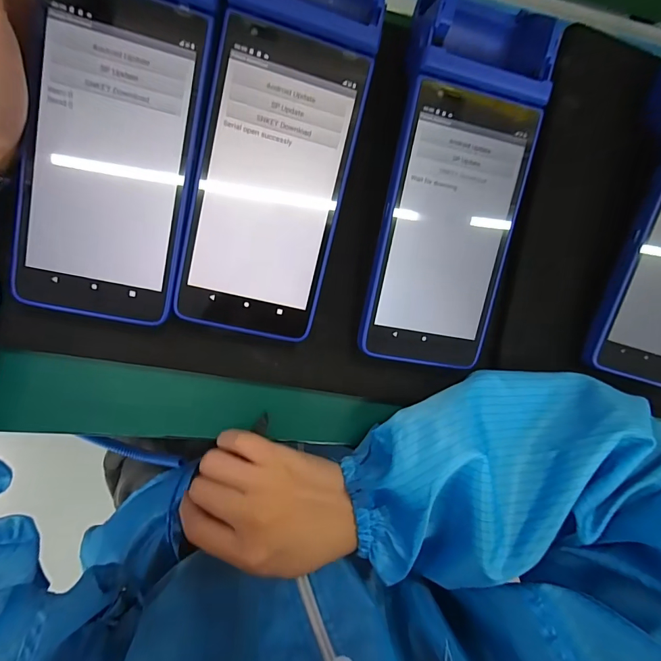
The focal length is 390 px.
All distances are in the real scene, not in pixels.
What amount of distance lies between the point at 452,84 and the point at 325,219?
4.08 inches

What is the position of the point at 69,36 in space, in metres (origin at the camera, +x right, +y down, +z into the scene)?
(-0.125, -0.141, 0.182)

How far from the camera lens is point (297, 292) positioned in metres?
0.230

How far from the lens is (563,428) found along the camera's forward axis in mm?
246

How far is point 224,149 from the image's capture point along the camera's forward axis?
0.206 metres

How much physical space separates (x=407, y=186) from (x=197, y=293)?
0.447 feet

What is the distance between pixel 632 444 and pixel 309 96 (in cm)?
26.8

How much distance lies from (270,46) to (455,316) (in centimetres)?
18.5

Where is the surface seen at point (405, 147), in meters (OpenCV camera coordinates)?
(0.043, -0.104, 0.220)

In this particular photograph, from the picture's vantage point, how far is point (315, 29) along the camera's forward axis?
199 mm

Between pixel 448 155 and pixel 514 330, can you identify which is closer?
pixel 448 155

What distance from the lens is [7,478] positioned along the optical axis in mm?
233

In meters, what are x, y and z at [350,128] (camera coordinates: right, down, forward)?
(0.011, -0.112, 0.214)

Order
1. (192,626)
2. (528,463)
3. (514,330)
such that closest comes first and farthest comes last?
1. (192,626)
2. (528,463)
3. (514,330)

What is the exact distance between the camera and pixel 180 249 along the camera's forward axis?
0.213 meters

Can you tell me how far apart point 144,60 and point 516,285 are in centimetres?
25.7

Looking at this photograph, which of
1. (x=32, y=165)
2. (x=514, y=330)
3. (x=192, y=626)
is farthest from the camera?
(x=514, y=330)

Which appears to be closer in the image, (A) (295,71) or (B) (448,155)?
(A) (295,71)

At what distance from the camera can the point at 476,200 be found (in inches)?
9.14

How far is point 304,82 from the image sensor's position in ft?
0.670

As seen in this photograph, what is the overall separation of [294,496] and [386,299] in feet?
0.423

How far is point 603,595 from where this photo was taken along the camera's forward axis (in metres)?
0.229

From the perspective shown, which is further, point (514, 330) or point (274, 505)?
point (514, 330)
